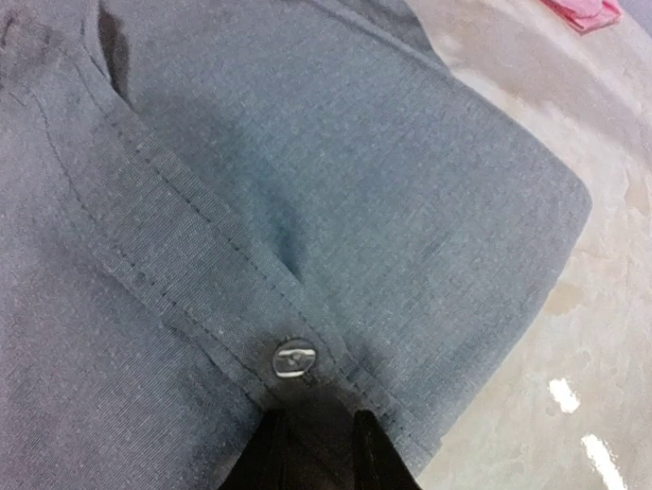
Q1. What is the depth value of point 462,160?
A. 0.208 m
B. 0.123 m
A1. B

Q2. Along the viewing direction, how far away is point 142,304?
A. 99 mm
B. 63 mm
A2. A

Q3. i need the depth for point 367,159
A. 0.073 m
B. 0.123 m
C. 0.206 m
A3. B

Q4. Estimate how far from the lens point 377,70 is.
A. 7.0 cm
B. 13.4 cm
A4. B

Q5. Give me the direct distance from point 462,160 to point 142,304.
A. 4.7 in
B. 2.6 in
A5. A

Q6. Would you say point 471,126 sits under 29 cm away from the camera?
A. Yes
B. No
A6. A

